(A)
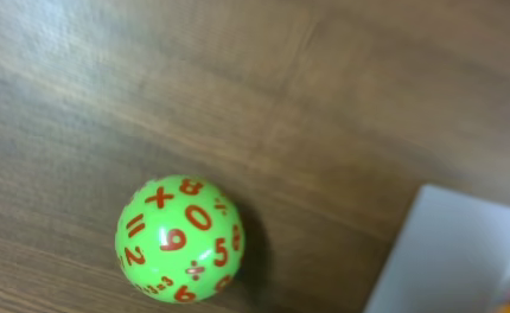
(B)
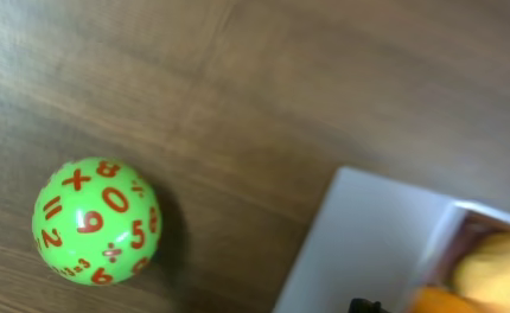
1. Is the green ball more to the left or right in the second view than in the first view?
left
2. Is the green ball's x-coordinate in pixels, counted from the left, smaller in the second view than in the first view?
yes
